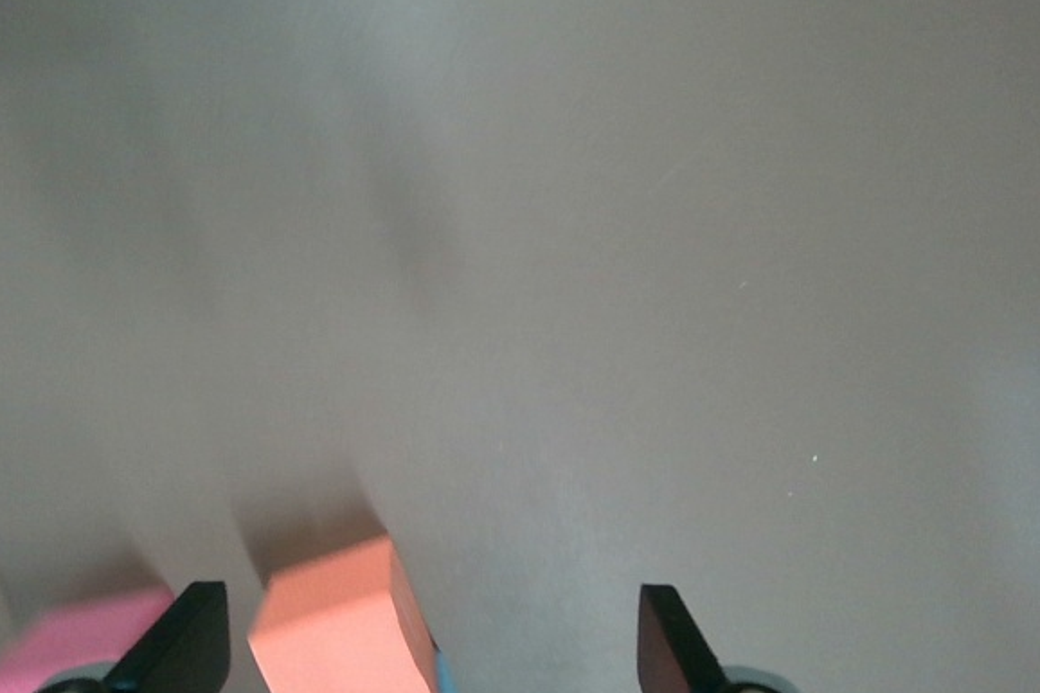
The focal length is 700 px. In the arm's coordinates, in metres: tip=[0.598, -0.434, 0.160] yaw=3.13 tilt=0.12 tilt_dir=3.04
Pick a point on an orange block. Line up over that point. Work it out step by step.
Orange block: pixel (340, 639)
Spot straight below the gripper: (413, 457)
Offset right in the picture ≈ -0.031 m
Offset up in the picture ≈ -0.053 m
Picture right, in the arm's axes = (cos(yaw), sin(yaw)) = (cos(3.13), sin(3.13)) = (-1.000, 0.012)
Picture up, in the arm's axes = (-sin(yaw), cos(yaw)) = (-0.012, -1.000)
Move = offset right * picture right + offset up * picture up = -0.031 * (-1.000, 0.012) + (-0.053) * (-0.012, -1.000) = (0.032, 0.053) m
New position = tip + move = (0.598, -0.434) + (0.032, 0.053) = (0.630, -0.381) m
Length of the move = sqrt(0.032^2 + 0.053^2) = 0.062 m
Lined up already (within 0.02 m)? 0.062 >= 0.02, so no
